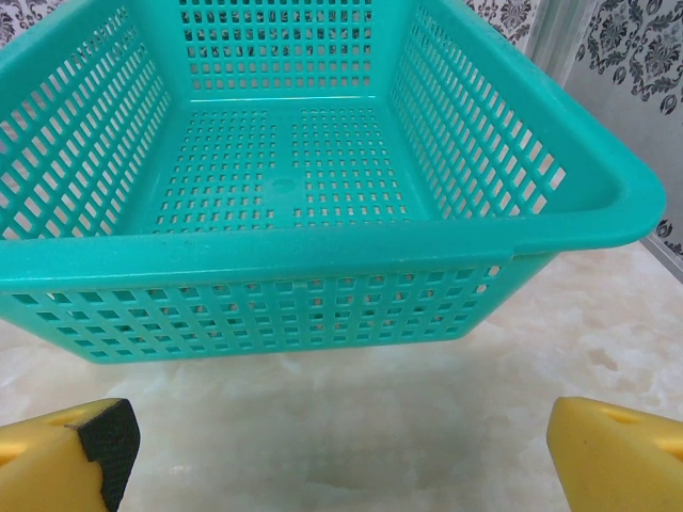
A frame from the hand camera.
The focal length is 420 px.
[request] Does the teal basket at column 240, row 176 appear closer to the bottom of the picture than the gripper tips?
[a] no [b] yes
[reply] [a]
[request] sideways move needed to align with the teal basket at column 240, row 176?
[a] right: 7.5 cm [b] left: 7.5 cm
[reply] [b]
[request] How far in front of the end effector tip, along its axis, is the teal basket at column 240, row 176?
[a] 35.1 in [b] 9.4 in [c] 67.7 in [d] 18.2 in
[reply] [b]
